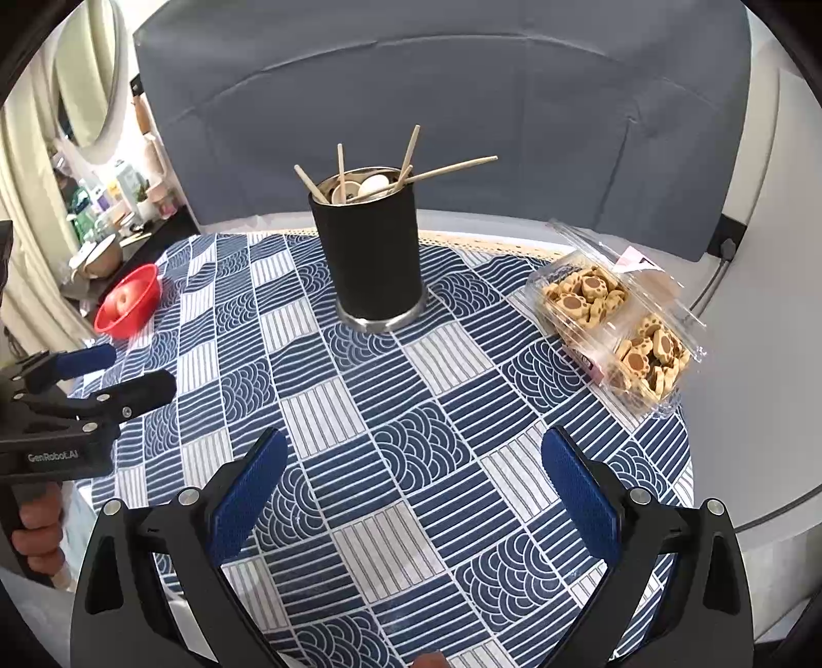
Q1. Relative to the photo, should the bowl at (144, 307) be pushed down or up so it arrives at the cloth at (412, 527)?
A1. down

Q2. Does the black metal-rimmed cup at (369, 242) measure narrower than 0.061 meters? (Y/N)
A2. N.

Q3. Across the image, toward the bowl at (144, 307), which way does the cloth at (412, 527) need to go? Left or right?
A3. left

Q4. Reply with right or left: which side of the black metal-rimmed cup at (369, 242) is the bowl at (144, 307) on in the image?
A4. left

Q5. With respect to the camera, is the cloth at (412, 527) moved farther or closer when it's brought to the bowl at (144, 307)?
A5. farther

Q6. With respect to the picture, does the black metal-rimmed cup at (369, 242) head down or up to reach the cloth at (412, 527)?
A6. down

